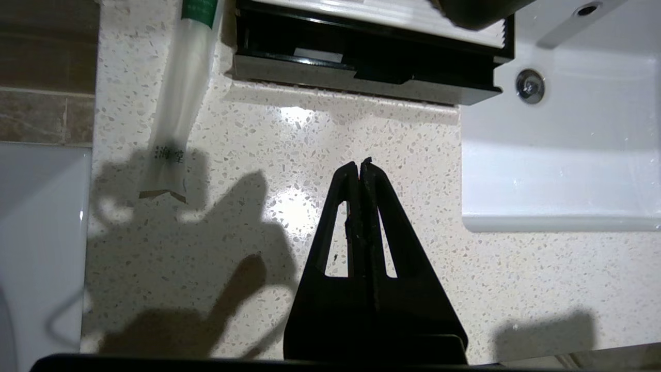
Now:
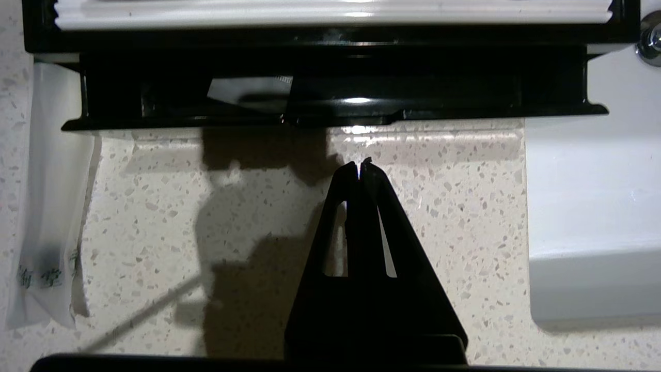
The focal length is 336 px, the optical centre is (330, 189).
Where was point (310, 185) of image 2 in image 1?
[341, 124]
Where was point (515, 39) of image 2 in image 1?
[465, 48]
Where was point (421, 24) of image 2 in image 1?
[425, 33]
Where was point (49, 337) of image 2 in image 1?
[154, 207]
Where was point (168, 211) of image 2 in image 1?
[250, 129]
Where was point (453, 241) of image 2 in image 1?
[421, 168]
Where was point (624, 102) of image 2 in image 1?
[511, 122]
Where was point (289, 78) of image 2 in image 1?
[341, 54]
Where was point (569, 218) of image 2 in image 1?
[479, 193]
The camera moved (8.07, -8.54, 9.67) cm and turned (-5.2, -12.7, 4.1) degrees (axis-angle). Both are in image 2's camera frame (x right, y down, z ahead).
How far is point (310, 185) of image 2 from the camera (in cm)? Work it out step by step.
Match in image 1: (341, 124)
Lens distortion: small
Corrected for the turn = (341, 124) rotated by (5.2, 12.7, -4.1) degrees = (412, 86)
Shift in x = 412 − 310 = 102 px
Pixels from centre = 412 − 330 = 82 px
Depth = (focal length × move right − pixels from centre × move ahead) / shift = (336 × 8.07 − 82 × 9.67) / 102 = (2711.52 − 792.94) / 102 = 1918.58 / 102 = 18.8 cm
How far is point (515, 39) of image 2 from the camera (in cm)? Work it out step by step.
Match in image 1: (465, 48)
Lens distortion: small
Corrected for the turn = (465, 48) rotated by (5.2, 12.7, -4.1) degrees = (557, -25)
Shift in y = -25 − 39 = -64 px
Pixels from centre = -25 − 189 = -214 px
Depth = (focal length × move down − pixels from centre × move ahead) / shift = (336 × (-8.54) − (-214) × 9.67) / (-64) = (-2869.44 − (-2069.38)) / (-64) = -800.06 / (-64) = 12.5 cm
